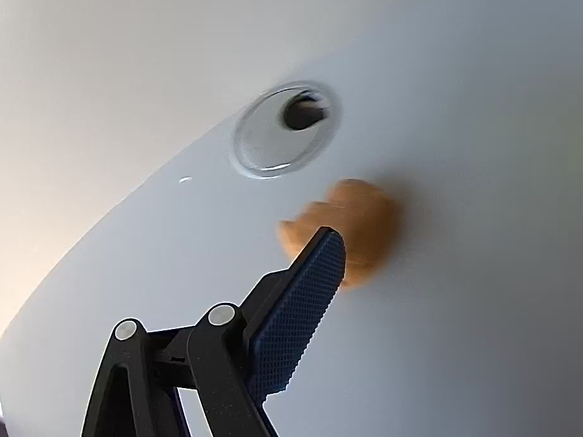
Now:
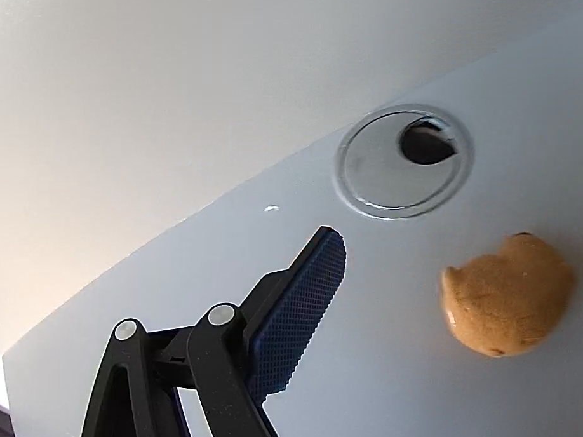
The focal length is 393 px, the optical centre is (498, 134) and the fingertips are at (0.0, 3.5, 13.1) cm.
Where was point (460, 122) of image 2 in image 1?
[335, 93]
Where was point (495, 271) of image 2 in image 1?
[321, 215]
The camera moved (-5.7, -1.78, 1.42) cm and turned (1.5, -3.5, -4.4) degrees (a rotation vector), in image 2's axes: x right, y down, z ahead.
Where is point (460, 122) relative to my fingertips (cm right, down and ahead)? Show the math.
Match in image 1: (335, 93)
Lens distortion: too large to triangulate
Depth ≈ 19.1 cm
Right of the camera = (x - centre x) * depth / focal length = (460 - 498) * 19.1 / 393 = -1.8 cm
Down from the camera = (y - centre y) * depth / focal length = (122 - 134) * 19.1 / 393 = -0.6 cm
From the fingertips = (right, down, depth) - fingertips = (-1.8, -0.6, 19.1) - (0.0, 3.5, 13.1) = (-1.8, -4.1, 6.0) cm
Would closing now pinch that exact spot? no
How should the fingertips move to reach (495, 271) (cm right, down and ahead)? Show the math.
Match in image 1: (321, 215)
Lens distortion: too large to triangulate
Depth ≈ 11.7 cm
Right of the camera ≈ -0.1 cm
Down from the camera ≈ 4.3 cm
From the fingertips = (right, down, depth) - fingertips = (-0.1, 4.3, 11.7) - (0.0, 3.5, 13.1) = (-0.1, 0.8, -1.4) cm
Would closing now pinch that exact spot? yes
